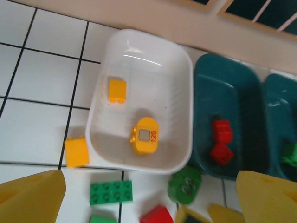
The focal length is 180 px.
<question>how far forward along the tool axis is the white bin at pixel (143,44) relative to the finger tips
a: 31 cm
b: 58 cm</question>
<answer>a</answer>
<question>Distance the end effector must still advance to draw level with the yellow brick at pixel (117,89)?
a: 25 cm
b: 8 cm
c: 14 cm
d: 4 cm</question>
<answer>a</answer>
<question>The gripper should point straight at the white bin at pixel (143,44). How far must it move in each in-plane direction?
a: 1 cm left and 3 cm up
b: 1 cm left and 3 cm down</question>
<answer>a</answer>
